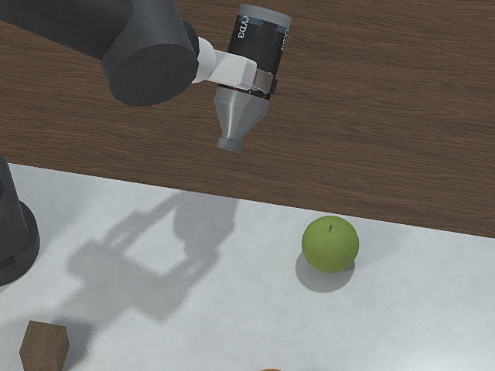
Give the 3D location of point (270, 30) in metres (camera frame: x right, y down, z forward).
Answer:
(0.029, -0.194, 2.166)

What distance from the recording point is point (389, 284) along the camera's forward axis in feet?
7.400

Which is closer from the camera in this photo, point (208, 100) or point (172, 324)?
point (172, 324)

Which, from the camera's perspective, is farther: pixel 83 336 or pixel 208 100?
pixel 208 100

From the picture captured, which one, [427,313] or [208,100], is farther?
[208,100]

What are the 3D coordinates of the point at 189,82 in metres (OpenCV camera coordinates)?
(-0.064, -0.116, 1.935)

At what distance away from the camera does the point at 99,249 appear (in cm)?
230.0

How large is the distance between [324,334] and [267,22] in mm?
406

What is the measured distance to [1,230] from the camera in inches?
86.23

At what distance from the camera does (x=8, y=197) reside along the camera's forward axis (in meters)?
2.202

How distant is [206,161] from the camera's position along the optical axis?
3.167 m

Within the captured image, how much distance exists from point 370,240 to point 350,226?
0.216 feet

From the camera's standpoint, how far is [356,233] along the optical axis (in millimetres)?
2243

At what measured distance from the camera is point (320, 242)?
2.220m

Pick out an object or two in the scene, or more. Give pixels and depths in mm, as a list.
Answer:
- block [44, 347]: 2160 mm

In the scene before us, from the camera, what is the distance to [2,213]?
2.173m

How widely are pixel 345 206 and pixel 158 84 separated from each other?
1221mm

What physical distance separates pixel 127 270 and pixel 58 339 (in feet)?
0.523
